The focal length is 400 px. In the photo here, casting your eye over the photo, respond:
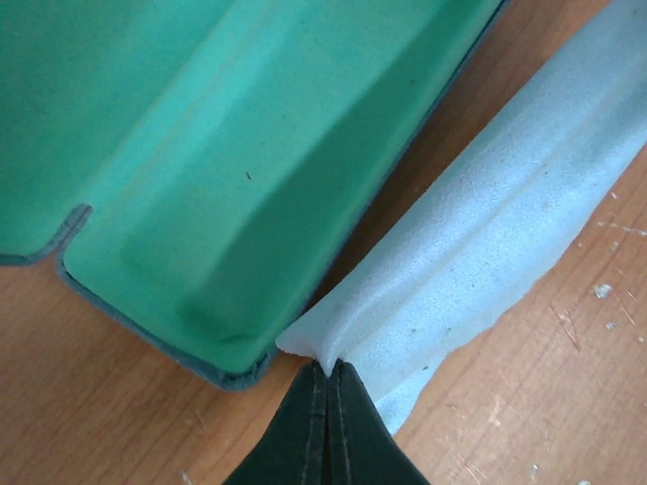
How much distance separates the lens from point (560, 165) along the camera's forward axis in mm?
116

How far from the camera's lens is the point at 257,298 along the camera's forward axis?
126 mm

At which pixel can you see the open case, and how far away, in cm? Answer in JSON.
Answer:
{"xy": [233, 172], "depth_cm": 12.9}

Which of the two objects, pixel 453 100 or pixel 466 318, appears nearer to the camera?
pixel 466 318

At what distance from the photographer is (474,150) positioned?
4.17 inches

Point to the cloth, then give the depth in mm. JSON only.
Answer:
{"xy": [474, 252], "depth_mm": 110}

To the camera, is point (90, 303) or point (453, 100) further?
point (453, 100)

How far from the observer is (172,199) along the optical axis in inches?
4.99

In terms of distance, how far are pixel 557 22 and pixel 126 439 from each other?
210 mm

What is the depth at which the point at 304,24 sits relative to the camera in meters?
0.14

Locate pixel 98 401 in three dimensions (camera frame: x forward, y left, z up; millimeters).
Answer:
(120, 68, -48)

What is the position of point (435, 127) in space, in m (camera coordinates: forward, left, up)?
(0.140, -0.041, 0.041)

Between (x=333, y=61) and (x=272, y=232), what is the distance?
0.06 meters

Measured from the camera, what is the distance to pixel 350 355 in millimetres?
103

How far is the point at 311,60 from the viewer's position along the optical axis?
0.14 meters

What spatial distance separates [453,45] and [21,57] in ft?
0.48

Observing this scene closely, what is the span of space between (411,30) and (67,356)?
6.21 inches

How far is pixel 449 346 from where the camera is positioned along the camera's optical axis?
0.12m
